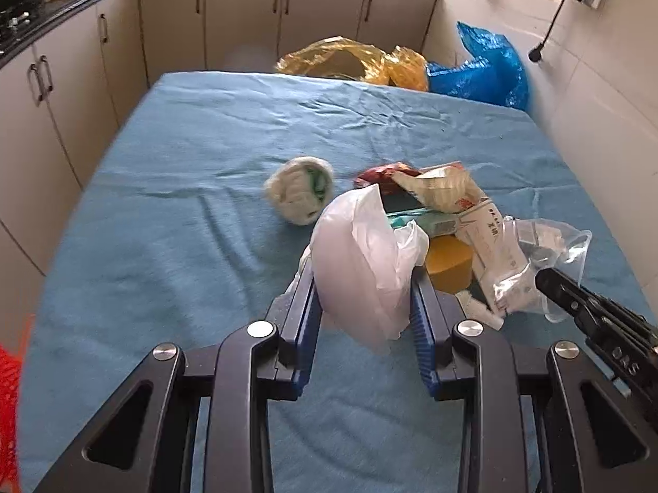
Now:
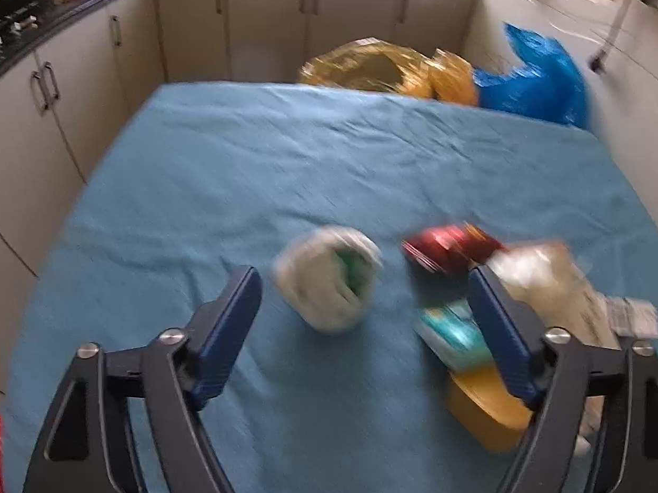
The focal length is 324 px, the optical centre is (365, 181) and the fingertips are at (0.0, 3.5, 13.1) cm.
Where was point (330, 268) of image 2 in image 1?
[303, 180]
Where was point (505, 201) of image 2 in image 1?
[434, 155]
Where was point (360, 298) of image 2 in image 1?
[323, 202]
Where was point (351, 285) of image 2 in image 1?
[318, 193]
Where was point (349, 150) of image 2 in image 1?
[315, 119]
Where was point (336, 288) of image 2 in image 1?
[307, 193]
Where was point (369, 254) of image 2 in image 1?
[329, 176]
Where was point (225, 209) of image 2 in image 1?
[225, 157]
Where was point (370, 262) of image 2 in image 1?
[330, 181]
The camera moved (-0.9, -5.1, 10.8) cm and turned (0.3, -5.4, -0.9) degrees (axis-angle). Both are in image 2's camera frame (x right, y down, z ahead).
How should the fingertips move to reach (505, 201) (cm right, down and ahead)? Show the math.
Match in image 1: (434, 155)
Lens distortion: small
Without the rotation = (434, 155) rotated by (-0.3, 5.4, 0.9) degrees = (467, 157)
Shift in y = 157 - 201 = -44 px
Pixels from centre = 157 - 181 = -24 px
Depth = (focal length · move down - pixels from centre · move ahead) / shift = (324 · (-5.1) - (-24) · 10.8) / (-44) = (-1652.4 - (-259.2)) / (-44) = -1393.2 / (-44) = 31.7 cm
Right of the camera ≈ 14.6 cm
Down from the camera ≈ 2.1 cm
Offset = (right, down, depth) - fingertips = (14.6, 2.1, 31.7) - (0.0, 3.5, 13.1) = (14.6, -1.4, 18.6) cm
Between the fingers? no
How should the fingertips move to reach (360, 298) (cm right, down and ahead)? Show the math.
Match in image 1: (323, 202)
Lens distortion: small
Without the rotation = (323, 202) rotated by (-0.3, 5.4, 0.9) degrees = (353, 203)
Shift in y = 203 - 298 = -95 px
Pixels from centre = 203 - 181 = 22 px
Depth = (focal length · move down - pixels from centre · move ahead) / shift = (324 · (-5.1) - 22 · 10.8) / (-95) = (-1652.4 - 237.6) / (-95) = -1890 / (-95) = 19.9 cm
Right of the camera ≈ -0.3 cm
Down from the camera ≈ 7.5 cm
Offset = (right, down, depth) - fingertips = (-0.3, 7.5, 19.9) - (0.0, 3.5, 13.1) = (-0.3, 4.0, 6.8) cm
Between the fingers? no
